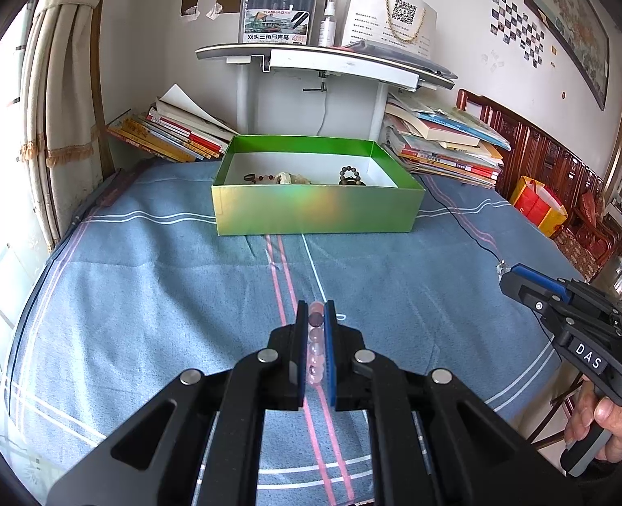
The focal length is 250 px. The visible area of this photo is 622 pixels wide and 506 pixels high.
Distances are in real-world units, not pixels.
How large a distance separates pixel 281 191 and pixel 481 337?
28.6 cm

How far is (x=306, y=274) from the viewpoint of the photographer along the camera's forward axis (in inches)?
10.88

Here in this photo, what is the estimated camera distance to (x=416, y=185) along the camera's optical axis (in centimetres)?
32.2

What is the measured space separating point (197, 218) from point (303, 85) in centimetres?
45.8

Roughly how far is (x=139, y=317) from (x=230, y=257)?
0.420 ft

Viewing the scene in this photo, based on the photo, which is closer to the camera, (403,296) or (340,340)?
(340,340)

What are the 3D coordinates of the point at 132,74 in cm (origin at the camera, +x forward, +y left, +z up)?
(38.1, 45.6, 44.3)

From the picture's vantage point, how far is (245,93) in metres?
0.468

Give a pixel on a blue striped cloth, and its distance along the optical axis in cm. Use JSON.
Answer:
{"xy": [152, 295], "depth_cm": 22.2}

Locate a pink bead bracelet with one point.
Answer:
(316, 344)

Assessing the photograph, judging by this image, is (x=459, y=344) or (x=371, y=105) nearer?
(x=459, y=344)

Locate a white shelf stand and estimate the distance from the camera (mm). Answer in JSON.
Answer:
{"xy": [322, 64], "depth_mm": 288}

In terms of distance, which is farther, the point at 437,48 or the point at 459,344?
the point at 437,48

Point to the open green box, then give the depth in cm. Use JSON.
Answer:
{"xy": [314, 218], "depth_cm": 31.0}

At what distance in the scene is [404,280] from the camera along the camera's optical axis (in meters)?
0.282

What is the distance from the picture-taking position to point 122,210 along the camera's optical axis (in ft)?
1.071

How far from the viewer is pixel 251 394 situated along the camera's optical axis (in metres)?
0.055

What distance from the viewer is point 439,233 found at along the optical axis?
361 mm

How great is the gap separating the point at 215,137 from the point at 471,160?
59.3 cm

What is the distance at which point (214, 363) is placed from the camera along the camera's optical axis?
186mm

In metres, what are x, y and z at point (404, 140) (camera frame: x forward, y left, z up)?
(0.505, -0.216, 0.257)
